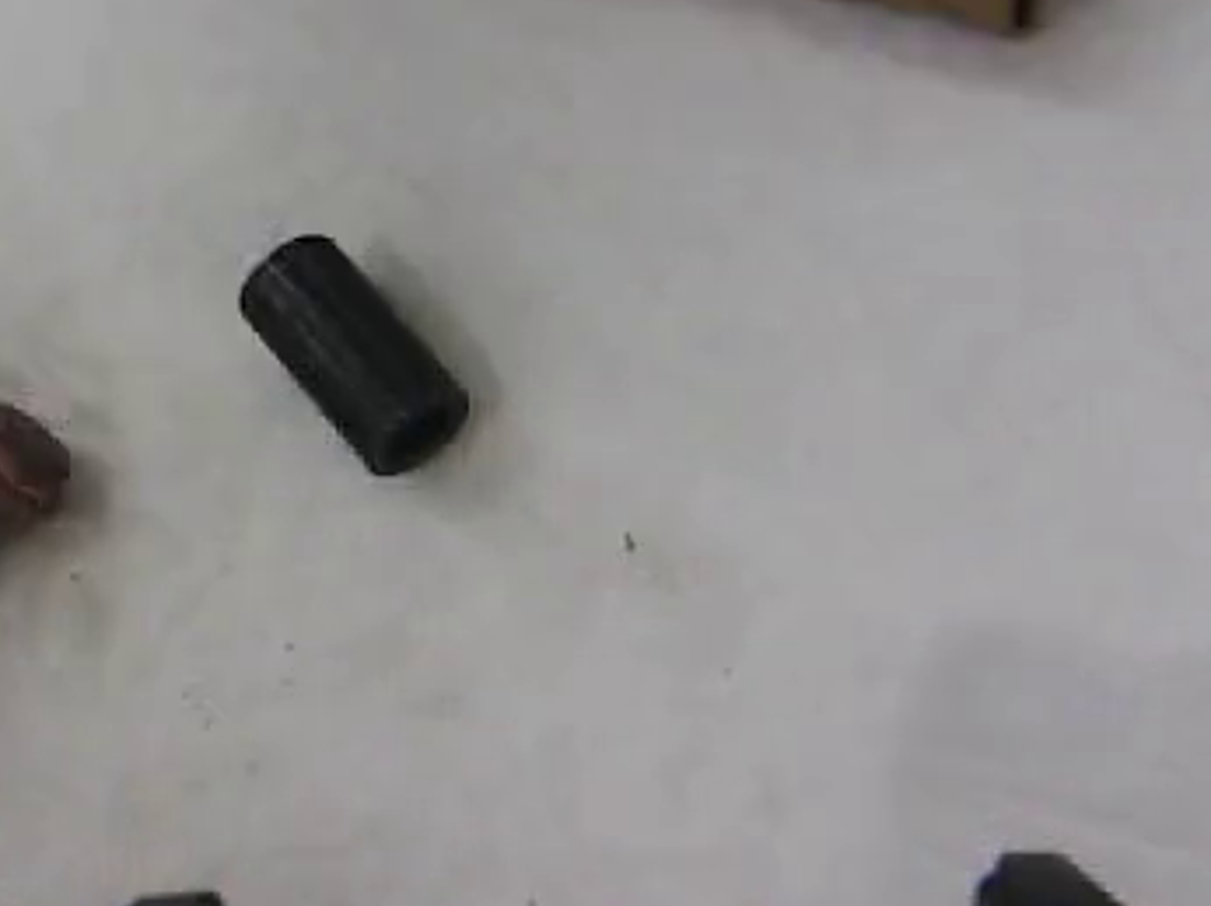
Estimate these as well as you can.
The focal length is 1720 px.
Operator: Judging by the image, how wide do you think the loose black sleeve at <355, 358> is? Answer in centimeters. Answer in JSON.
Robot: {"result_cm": 1.8}
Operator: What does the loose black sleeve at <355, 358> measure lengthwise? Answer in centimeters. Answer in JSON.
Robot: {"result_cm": 3.8}
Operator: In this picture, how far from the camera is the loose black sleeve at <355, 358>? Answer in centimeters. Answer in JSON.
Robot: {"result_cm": 24.4}
